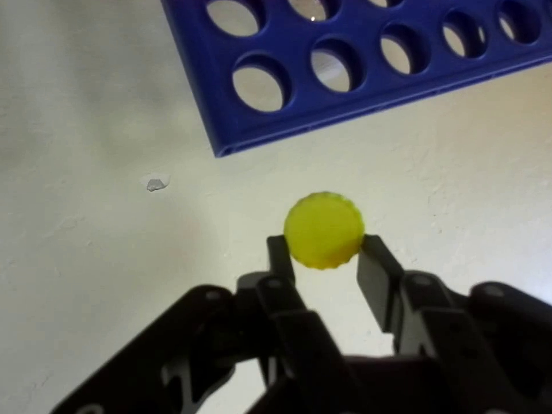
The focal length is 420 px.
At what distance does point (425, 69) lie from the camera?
0.628 feet

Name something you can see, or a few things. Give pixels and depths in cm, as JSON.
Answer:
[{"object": "yellow chip", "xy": [325, 230], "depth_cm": 16.7}, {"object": "board", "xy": [371, 69], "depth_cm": 18.1}]

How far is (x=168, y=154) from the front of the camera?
1.005 ft

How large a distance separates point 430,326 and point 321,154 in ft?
0.890

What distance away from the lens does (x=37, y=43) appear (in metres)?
0.280

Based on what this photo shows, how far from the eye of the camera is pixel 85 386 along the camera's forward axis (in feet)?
0.272

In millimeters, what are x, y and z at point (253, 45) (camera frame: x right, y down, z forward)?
(-9, -62, 161)

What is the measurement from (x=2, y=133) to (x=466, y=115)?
410 mm

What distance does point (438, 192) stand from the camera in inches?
16.03

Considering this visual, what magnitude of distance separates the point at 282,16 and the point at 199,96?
4.8 cm

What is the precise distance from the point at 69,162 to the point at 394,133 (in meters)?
0.278

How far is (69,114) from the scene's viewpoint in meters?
0.282

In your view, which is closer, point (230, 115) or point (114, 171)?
point (230, 115)

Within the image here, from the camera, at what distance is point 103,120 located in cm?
29.0

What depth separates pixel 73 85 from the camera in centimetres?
28.5

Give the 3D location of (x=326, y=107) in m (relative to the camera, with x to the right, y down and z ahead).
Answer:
(0.020, -0.039, 0.170)

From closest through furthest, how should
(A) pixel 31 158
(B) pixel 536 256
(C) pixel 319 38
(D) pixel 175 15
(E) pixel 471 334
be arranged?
(E) pixel 471 334 < (D) pixel 175 15 < (C) pixel 319 38 < (A) pixel 31 158 < (B) pixel 536 256

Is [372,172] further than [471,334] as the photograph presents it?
Yes
